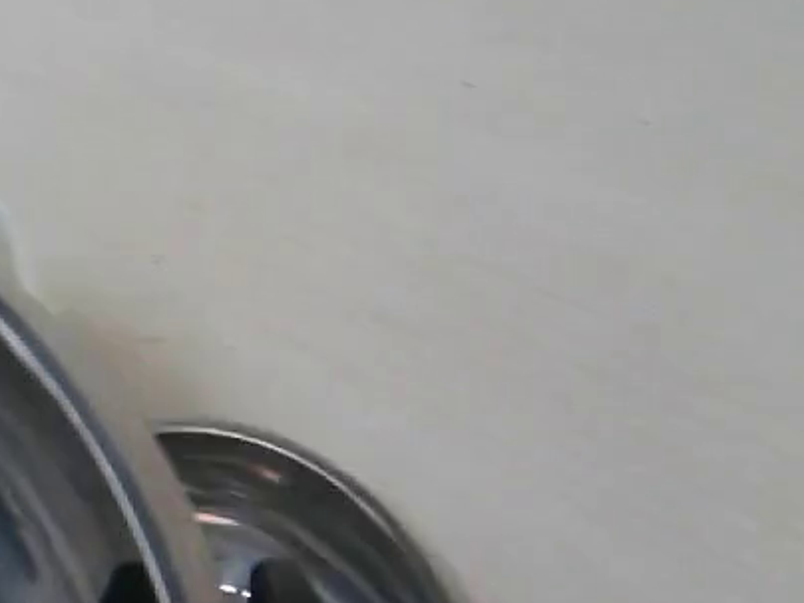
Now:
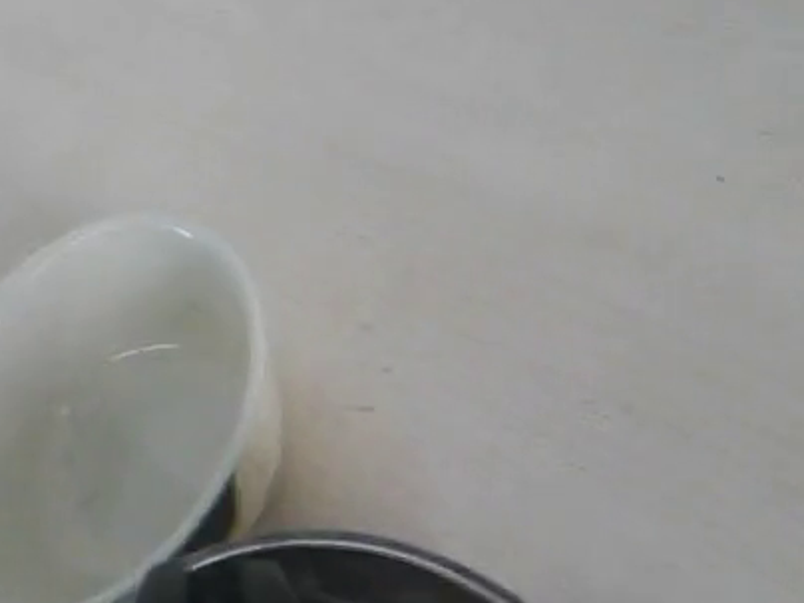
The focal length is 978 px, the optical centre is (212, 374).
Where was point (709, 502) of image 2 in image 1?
[454, 399]
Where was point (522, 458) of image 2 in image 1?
[296, 374]
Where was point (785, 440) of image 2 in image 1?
[516, 334]
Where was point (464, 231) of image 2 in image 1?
[239, 152]
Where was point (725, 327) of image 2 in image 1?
[466, 229]
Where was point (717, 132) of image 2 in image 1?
[458, 33]
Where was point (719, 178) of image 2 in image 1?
[460, 80]
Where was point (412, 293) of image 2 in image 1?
[195, 219]
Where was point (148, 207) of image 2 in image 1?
out of view
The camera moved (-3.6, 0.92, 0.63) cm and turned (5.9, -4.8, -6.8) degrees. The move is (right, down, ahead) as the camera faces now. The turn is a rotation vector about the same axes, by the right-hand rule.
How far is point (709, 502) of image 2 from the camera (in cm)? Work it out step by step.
Same point in image 1: (454, 399)
Lens distortion: small
Corrected for the turn = (454, 399) rotated by (-5.9, 4.8, 6.8) degrees = (535, 537)
Parallax in x = 535 − 709 = -174 px
Pixels from centre = 535 − 212 = 323 px
Depth = (focal length × move right − pixels from centre × move ahead) / parallax = (978 × (-3.6) − 323 × 0.63) / (-174) = (-3520.8 − 203.49) / (-174) = -3724.29 / (-174) = 21.4 cm
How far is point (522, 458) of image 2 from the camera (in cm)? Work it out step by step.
Same point in image 1: (296, 374)
Lens distortion: small
Corrected for the turn = (296, 374) rotated by (-5.9, 4.8, 6.8) degrees = (373, 491)
Parallax in x = 373 − 522 = -149 px
Pixels from centre = 373 − 212 = 161 px
Depth = (focal length × move right − pixels from centre × move ahead) / parallax = (978 × (-3.6) − 161 × 0.63) / (-149) = (-3520.8 − 101.43) / (-149) = -3622.23 / (-149) = 24.3 cm
